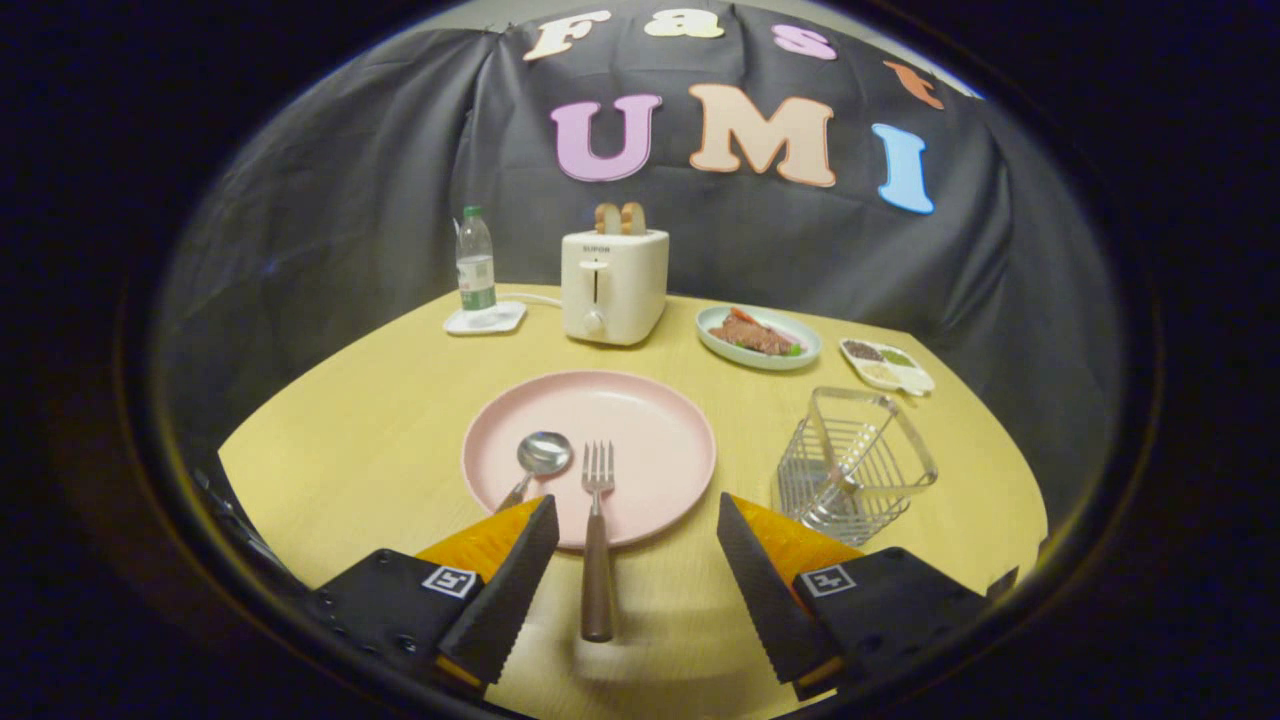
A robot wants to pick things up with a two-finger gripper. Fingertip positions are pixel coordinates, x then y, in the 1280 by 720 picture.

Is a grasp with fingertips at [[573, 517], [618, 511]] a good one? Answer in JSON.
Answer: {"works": true}

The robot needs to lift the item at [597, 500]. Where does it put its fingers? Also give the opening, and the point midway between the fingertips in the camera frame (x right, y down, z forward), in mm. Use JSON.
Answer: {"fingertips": [[561, 510], [632, 506]], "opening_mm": 52, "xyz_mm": [-37, 111, 214]}

